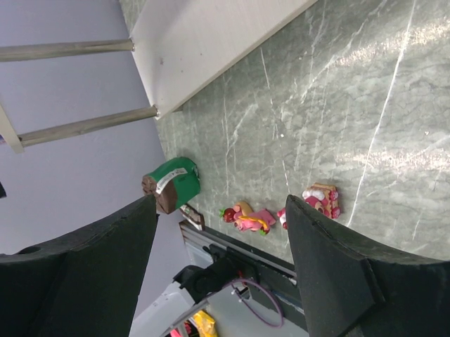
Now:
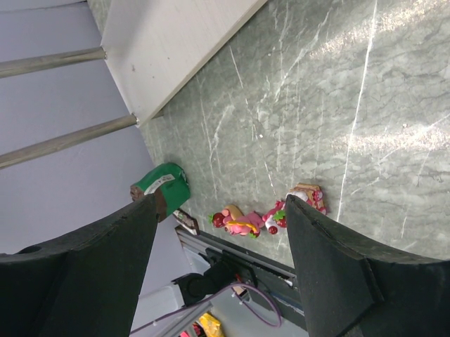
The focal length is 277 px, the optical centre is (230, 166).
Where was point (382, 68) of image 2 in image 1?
[410, 78]
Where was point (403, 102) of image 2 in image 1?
[427, 111]
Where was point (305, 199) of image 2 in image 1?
[321, 198]
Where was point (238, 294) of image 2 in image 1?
[237, 292]
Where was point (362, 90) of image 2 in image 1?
[388, 98]
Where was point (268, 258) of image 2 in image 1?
[274, 256]
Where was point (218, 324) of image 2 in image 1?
[212, 322]
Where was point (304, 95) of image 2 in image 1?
[331, 98]
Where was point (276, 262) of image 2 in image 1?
[282, 261]
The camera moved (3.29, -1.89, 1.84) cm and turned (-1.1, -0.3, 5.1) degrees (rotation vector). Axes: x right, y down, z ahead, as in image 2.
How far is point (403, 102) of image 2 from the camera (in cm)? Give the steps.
Same point in image 1: (427, 111)
Lens distortion: small
Corrected for the turn = (427, 111) rotated by (1.1, 0.3, -5.1) degrees = (424, 88)
Parallax in x = 424 - 403 = 21 px
Pixels from centre = 424 - 230 = 194 px
Depth = (focal length * move right - pixels from centre * move ahead) / parallax = (277 * 3.29 - 194 * 1.84) / 21 = (911.33 - 356.96) / 21 = 554.37 / 21 = 26.4 cm
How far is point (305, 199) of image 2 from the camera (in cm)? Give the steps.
Same point in image 1: (321, 198)
Lens distortion: small
Corrected for the turn = (321, 198) rotated by (1.1, 0.3, -5.1) degrees = (325, 184)
Parallax in x = 325 - 305 = 20 px
Pixels from centre = 325 - 230 = 95 px
Depth = (focal length * move right - pixels from centre * move ahead) / parallax = (277 * 3.29 - 95 * 1.84) / 20 = (911.33 - 174.8) / 20 = 736.53 / 20 = 36.8 cm
